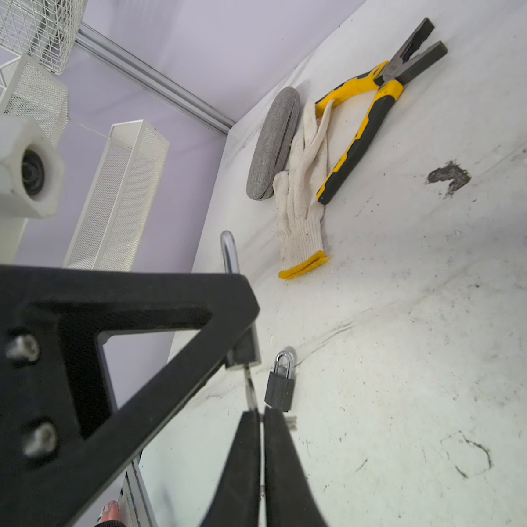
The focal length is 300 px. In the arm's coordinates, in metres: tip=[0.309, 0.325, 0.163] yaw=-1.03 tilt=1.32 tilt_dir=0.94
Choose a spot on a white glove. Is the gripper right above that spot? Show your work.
White glove: at (301, 215)
Spot straight below the gripper: (255, 424)
Offset right in the image ≈ -0.087 m, ignoring height (the point only appears right of the landing spot because of the viewpoint)
Offset up in the image ≈ 0.219 m
Image right, in the arm's axes = (cos(yaw), sin(yaw)) = (cos(-1.03), sin(-1.03)) = (0.515, -0.857)
Image up, in the arm's axes = (-sin(yaw), cos(yaw)) = (0.857, 0.515)
Move = offset right × image right + offset up × image up = -0.087 × (0.515, -0.857) + 0.219 × (0.857, 0.515) = (0.143, 0.187) m
New position = tip + move = (0.309, 0.325) + (0.143, 0.187) = (0.452, 0.512) m
Length of the move = √(0.143² + 0.187²) = 0.235 m
Lined up (within 0.02 m)? 0.235 ≥ 0.02, so no
